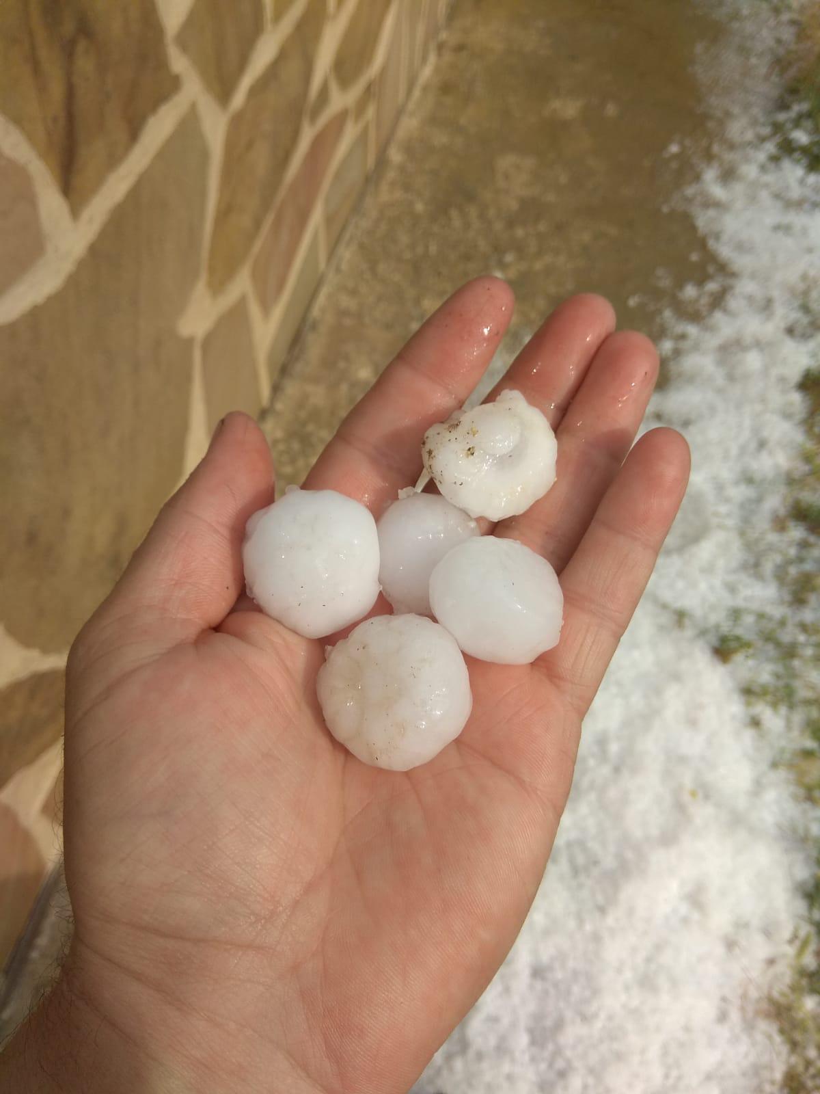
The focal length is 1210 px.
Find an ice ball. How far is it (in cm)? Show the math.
Location: (395, 690)
Edges: (365, 763), (424, 618)
Size in the image = √((424 - 365)² + (763 - 618)²) = 157 px
Physical size ≈ 3.2 cm
Depth = focal length · physical size / size in the image = 1210 · 3.2 / 157 = 24.7 cm
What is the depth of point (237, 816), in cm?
22.8
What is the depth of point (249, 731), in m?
0.24
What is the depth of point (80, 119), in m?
0.24
